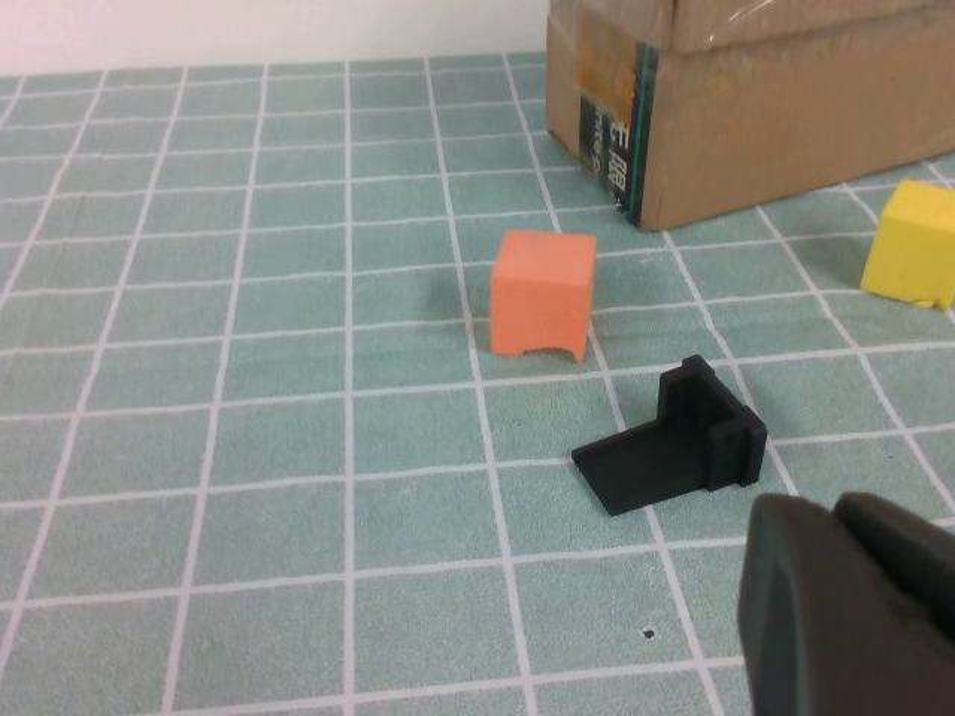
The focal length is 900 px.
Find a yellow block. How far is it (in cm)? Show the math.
Location: (913, 243)
Edges: (904, 302), (933, 185)
Span in pixels = √((933 - 904)² + (302 - 185)²) = 121 px
True span ≈ 4.8 cm
Depth = focal length · true span / span in pixels = 900 · 4.8 / 121 = 35.7 cm
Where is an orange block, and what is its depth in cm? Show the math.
Location: (545, 293)
Edges: (536, 350), (546, 232)
Span in pixels = √((546 - 536)² + (350 - 232)²) = 118 px
True span ≈ 4.6 cm
Depth = focal length · true span / span in pixels = 900 · 4.6 / 118 = 35.1 cm
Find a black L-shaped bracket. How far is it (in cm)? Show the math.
Location: (675, 439)
Edges: (609, 514), (739, 402)
Span in pixels = √((739 - 609)² + (514 - 402)²) = 172 px
True span ≈ 5.5 cm
Depth = focal length · true span / span in pixels = 900 · 5.5 / 172 = 28.8 cm
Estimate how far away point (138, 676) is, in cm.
25.4
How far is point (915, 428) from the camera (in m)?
0.317
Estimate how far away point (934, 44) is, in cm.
40.5
